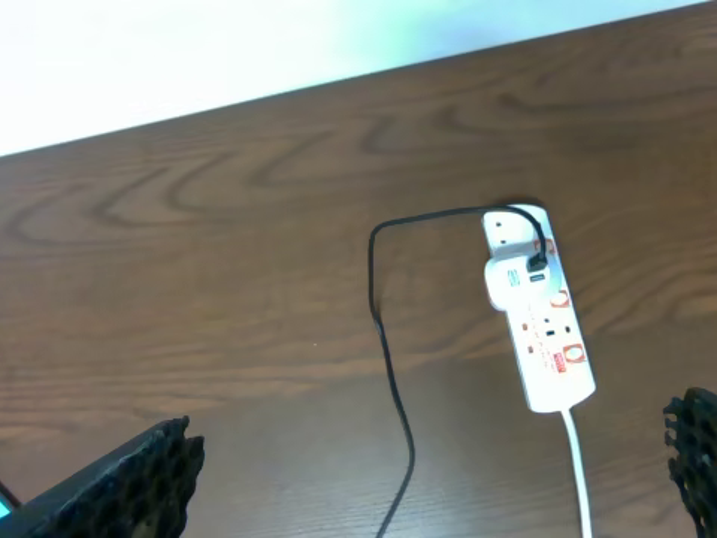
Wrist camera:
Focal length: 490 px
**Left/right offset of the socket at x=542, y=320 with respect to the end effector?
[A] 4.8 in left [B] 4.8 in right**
B

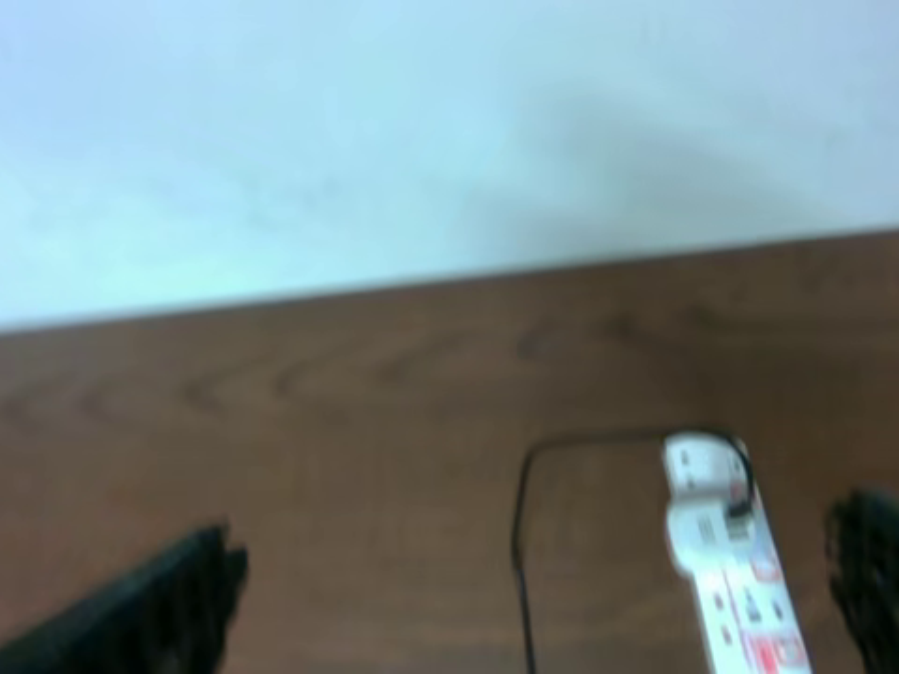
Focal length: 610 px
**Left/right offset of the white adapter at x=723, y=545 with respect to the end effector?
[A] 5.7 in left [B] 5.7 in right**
B

